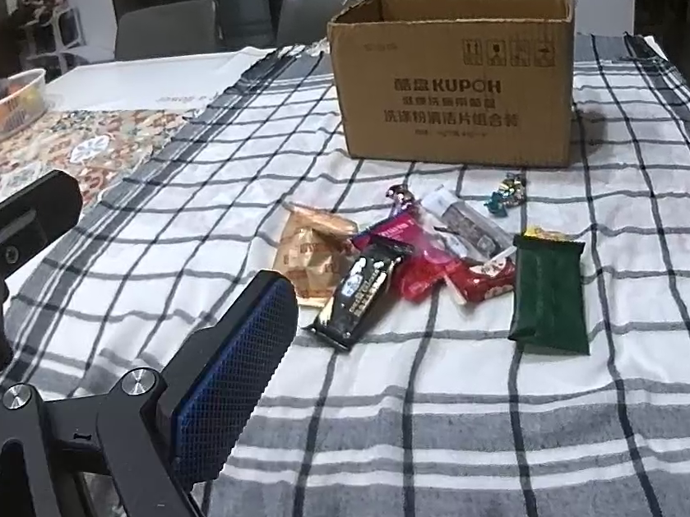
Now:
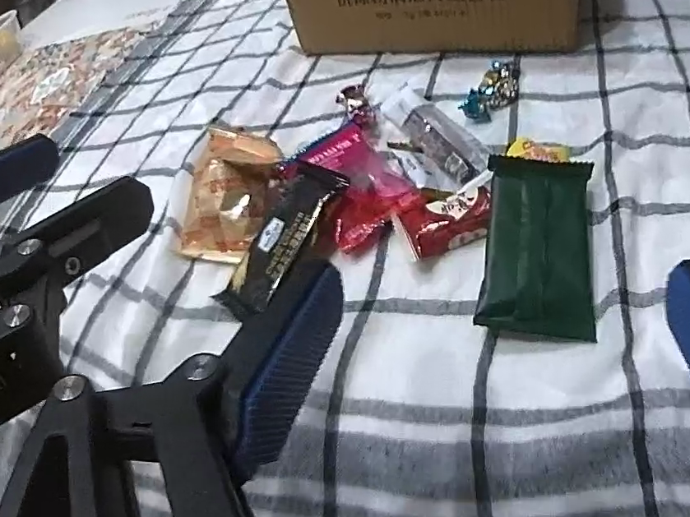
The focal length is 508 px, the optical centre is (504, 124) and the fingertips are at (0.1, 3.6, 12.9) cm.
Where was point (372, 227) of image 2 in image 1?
[428, 282]
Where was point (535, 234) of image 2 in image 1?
[547, 286]
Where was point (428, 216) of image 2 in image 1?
[471, 275]
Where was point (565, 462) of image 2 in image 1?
[574, 423]
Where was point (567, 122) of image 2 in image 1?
[563, 218]
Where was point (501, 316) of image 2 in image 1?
[526, 336]
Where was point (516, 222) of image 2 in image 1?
[533, 278]
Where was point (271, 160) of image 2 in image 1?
[347, 233]
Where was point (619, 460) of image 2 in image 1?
[610, 423]
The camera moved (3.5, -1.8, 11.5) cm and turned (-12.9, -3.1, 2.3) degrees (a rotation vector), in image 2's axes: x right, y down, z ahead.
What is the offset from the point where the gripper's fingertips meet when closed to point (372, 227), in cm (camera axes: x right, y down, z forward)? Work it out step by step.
Same point in image 1: (428, 282)
Lens distortion: small
With the camera's turn undone = (428, 282) rotated by (12.9, 3.1, -2.3) degrees = (462, 165)
Disparity in x = 462 − 372 = 90 px
Pixels from centre = 462 − 504 = -42 px
Depth = (focal length × move right − pixels from centre × move ahead) / disparity = (508 × 3.5 − (-42) × 11.5) / 90 = (1778 − (-483)) / 90 = 2261 / 90 = 25.1 cm
Right of the camera ≈ -6.8 cm
Down from the camera ≈ 5.3 cm
From the fingertips = (right, down, depth) − fingertips = (-6.8, 5.3, 25.1) − (0.1, 3.6, 12.9) = (-6.9, 1.7, 12.2) cm
Would closing now pinch that exact spot? no
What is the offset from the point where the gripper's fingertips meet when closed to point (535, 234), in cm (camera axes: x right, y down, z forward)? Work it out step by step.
Same point in image 1: (547, 286)
Lens distortion: too large to triangulate
Depth ≈ 22.4 cm
Right of the camera ≈ 1.4 cm
Down from the camera ≈ 5.0 cm
From the fingertips = (right, down, depth) − fingertips = (1.4, 5.0, 22.4) − (0.1, 3.6, 12.9) = (1.3, 1.4, 9.5) cm
Would closing now pinch that exact spot? no
